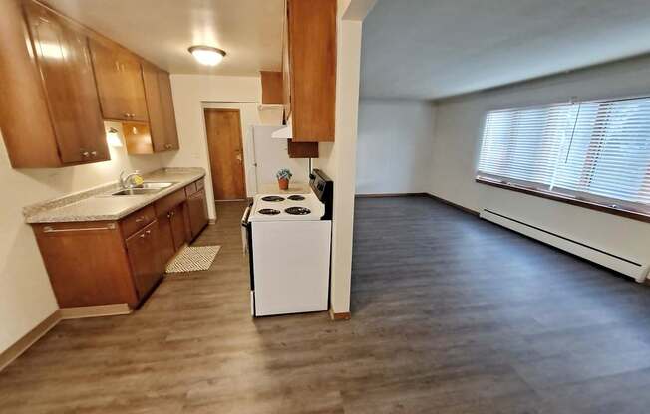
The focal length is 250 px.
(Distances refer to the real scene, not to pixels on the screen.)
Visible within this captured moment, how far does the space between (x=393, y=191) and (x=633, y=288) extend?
4324 millimetres

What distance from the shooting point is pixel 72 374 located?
5.31 ft

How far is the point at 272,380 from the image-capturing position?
1.59 metres

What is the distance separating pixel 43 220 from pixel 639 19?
4541 mm

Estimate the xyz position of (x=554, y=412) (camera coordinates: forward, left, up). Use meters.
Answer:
(1.42, -1.30, -1.16)

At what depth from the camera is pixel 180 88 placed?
386 cm

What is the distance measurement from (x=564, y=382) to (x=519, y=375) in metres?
0.25

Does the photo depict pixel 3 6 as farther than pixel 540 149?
No

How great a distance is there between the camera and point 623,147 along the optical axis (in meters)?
2.80

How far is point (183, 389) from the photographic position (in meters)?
1.52

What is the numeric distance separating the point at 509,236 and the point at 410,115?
3.51m

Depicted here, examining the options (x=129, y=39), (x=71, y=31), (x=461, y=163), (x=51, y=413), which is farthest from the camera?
(x=461, y=163)

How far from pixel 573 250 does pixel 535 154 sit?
1462mm

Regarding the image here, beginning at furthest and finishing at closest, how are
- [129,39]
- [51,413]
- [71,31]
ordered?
[129,39] → [71,31] → [51,413]

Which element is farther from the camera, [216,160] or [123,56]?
[216,160]

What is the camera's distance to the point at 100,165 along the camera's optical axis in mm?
2674

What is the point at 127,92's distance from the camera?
2.73 m

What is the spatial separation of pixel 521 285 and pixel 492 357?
4.14ft

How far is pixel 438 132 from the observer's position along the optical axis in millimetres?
6156

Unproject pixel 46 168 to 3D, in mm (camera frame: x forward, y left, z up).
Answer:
(2004, 2217, 305)

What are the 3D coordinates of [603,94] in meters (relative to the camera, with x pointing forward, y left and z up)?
(2.94, -3.26, 1.32)

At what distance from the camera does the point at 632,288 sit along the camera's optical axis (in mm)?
2598

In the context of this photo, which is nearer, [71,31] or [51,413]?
[51,413]
